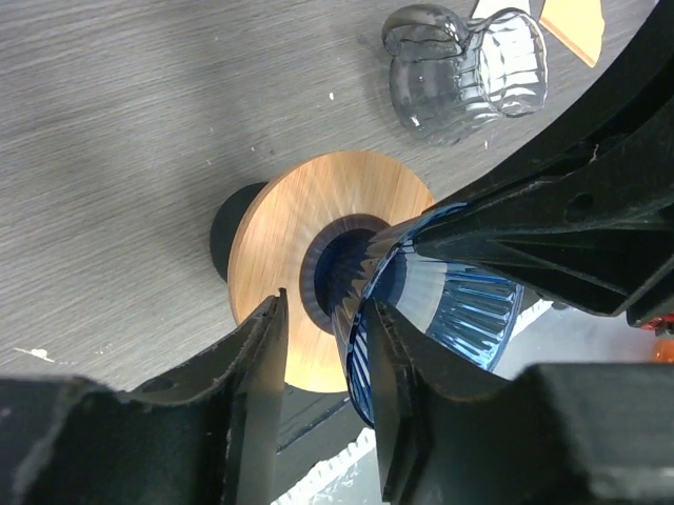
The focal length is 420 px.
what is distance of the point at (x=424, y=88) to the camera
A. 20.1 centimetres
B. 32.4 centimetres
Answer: B
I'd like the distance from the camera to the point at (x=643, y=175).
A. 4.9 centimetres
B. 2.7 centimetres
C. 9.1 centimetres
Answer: C
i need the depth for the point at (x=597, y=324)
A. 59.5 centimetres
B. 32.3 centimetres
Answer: A
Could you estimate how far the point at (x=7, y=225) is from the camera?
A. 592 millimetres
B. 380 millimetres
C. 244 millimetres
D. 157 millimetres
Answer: C
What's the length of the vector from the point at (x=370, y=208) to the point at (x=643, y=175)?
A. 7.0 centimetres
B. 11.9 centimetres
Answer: B
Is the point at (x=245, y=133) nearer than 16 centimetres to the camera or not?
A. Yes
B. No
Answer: B
